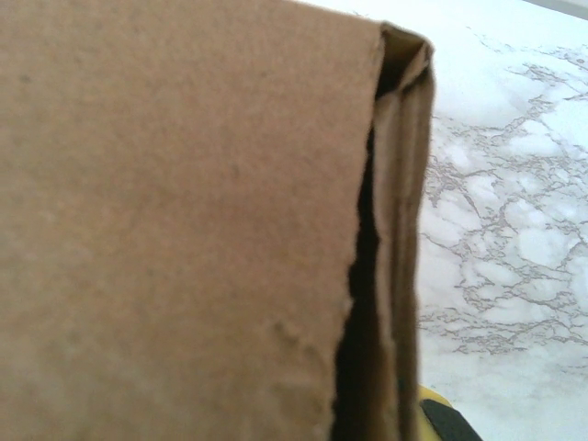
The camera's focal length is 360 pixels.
lens-to-spot at (558, 111) distance: 0.24 m
lens-to-spot at (461, 386) distance: 0.18 m
lens-to-spot at (573, 322) distance: 0.20 m
lens-to-spot at (582, 221) distance: 0.22 m
